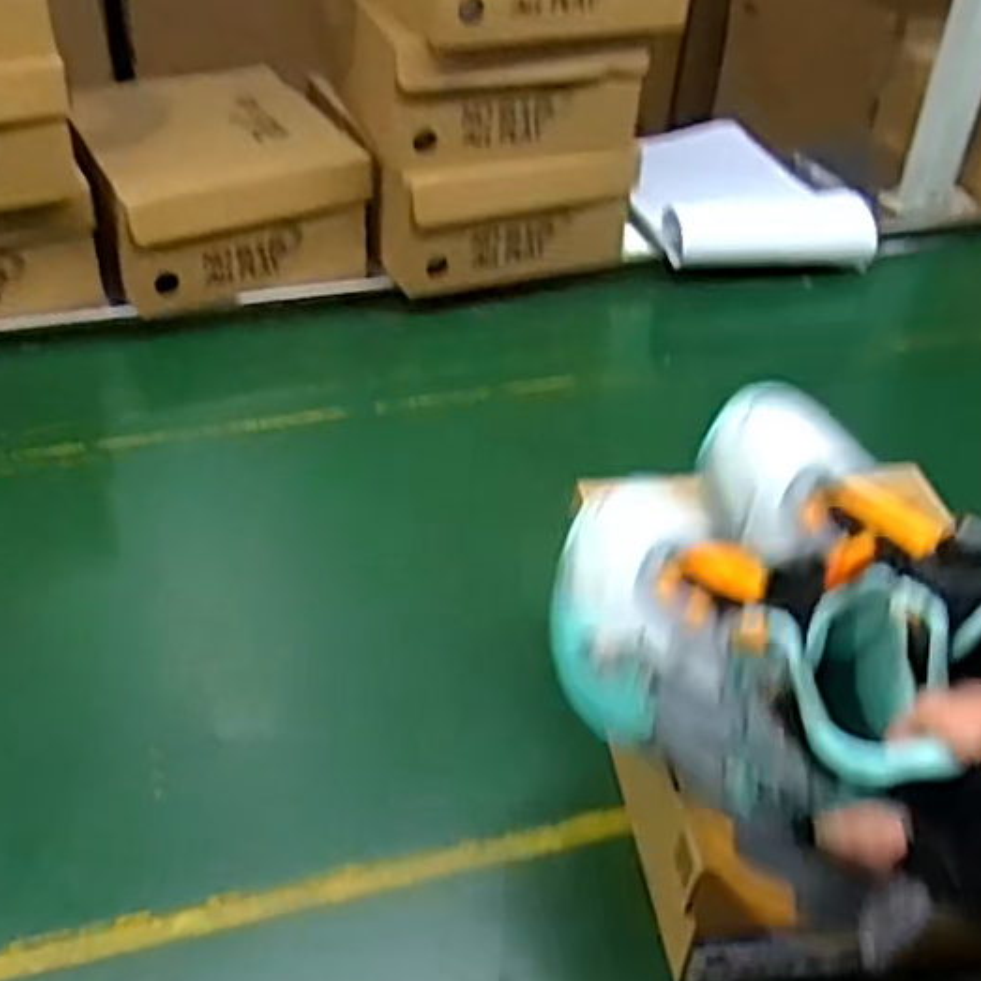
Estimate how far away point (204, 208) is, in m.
1.12
